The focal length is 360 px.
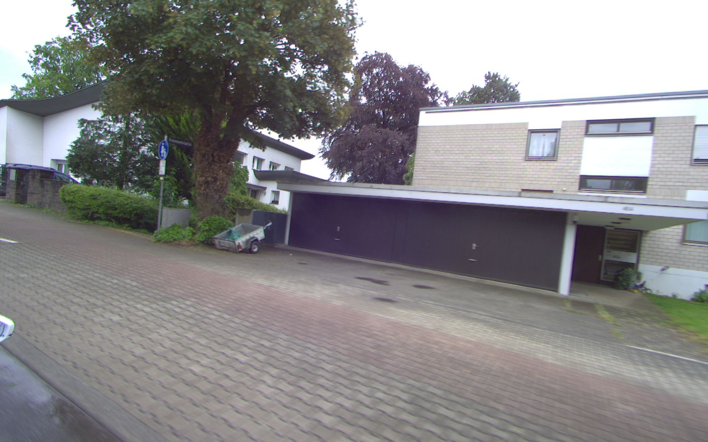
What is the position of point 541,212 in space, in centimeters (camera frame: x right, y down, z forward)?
(538, -52, 1051)

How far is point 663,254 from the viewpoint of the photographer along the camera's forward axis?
1336 centimetres

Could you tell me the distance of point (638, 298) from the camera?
11643mm

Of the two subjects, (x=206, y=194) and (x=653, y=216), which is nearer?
(x=653, y=216)

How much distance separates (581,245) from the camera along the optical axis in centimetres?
1474

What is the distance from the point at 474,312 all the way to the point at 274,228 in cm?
982

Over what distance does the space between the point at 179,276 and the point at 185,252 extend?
3.38 metres

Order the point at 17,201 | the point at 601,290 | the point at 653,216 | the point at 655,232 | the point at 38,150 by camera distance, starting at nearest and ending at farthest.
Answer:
the point at 653,216 → the point at 601,290 → the point at 655,232 → the point at 17,201 → the point at 38,150

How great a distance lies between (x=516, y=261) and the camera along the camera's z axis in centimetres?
1081

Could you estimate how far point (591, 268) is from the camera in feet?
47.7

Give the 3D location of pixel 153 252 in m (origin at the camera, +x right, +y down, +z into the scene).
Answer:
(-5.04, 0.53, 9.10)

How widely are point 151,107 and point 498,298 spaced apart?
40.9 feet

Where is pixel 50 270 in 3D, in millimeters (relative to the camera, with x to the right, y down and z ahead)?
(-5079, 634, 6056)

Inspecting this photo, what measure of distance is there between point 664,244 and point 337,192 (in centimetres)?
1216

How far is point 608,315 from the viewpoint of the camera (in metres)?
7.81

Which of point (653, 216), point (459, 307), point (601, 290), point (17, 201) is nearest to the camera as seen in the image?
point (459, 307)

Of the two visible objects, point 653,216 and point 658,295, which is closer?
point 653,216

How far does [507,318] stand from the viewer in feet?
21.0

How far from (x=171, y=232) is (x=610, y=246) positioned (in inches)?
699

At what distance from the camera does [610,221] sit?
11366 mm

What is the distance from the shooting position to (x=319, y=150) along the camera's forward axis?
3934cm

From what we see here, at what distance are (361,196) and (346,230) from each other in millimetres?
1380

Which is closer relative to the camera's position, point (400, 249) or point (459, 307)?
point (459, 307)
